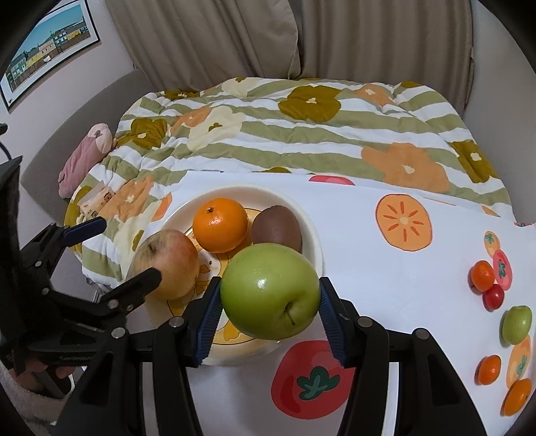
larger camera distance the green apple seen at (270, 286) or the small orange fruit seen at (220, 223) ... small orange fruit
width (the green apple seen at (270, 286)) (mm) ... 50
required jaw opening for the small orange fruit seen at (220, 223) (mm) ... 58
